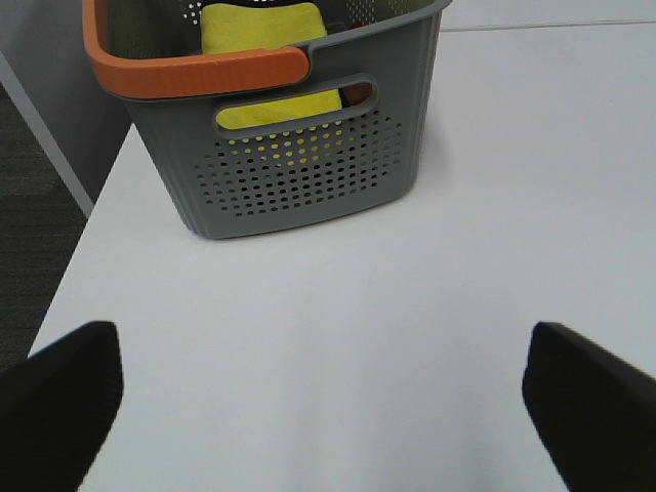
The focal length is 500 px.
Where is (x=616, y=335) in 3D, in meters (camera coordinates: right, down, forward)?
(0.204, 0.079, 0.359)

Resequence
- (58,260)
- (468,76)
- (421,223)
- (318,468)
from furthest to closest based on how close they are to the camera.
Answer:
1. (58,260)
2. (468,76)
3. (421,223)
4. (318,468)

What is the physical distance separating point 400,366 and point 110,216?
0.31m

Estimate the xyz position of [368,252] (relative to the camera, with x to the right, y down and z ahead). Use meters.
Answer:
(0.036, 0.025, 0.429)

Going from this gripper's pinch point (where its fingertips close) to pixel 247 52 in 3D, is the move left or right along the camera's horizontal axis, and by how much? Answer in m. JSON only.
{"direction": "left", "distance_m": 0.047}

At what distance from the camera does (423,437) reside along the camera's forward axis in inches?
13.10

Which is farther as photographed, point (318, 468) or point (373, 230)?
point (373, 230)

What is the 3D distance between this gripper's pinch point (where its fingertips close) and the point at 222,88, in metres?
0.23

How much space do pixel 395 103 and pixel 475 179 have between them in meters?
0.14

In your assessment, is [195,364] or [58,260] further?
[58,260]

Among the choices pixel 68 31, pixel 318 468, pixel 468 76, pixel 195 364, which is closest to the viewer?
pixel 318 468

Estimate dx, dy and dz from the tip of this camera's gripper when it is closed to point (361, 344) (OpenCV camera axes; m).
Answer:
(0.026, 0.059, 0.257)

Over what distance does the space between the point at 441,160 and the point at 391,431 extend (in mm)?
259

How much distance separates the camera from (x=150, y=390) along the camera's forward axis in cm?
37.4

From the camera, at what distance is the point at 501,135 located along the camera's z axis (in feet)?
1.65

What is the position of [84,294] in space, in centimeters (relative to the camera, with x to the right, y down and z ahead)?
(-20.5, 6.0, 43.2)

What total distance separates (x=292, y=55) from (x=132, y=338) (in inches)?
9.93

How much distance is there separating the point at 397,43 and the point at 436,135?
200 millimetres

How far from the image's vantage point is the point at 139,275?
43.9 centimetres

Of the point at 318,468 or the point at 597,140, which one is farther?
the point at 597,140

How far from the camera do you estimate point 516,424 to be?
332mm

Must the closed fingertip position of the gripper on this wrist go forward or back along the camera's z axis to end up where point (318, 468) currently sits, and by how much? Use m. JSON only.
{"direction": "forward", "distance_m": 0.206}

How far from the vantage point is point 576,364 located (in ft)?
0.33

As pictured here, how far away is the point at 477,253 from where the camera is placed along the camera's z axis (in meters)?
0.42

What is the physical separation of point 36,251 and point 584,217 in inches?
59.35

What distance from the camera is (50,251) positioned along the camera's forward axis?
1.49 m

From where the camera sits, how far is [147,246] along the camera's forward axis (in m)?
0.46
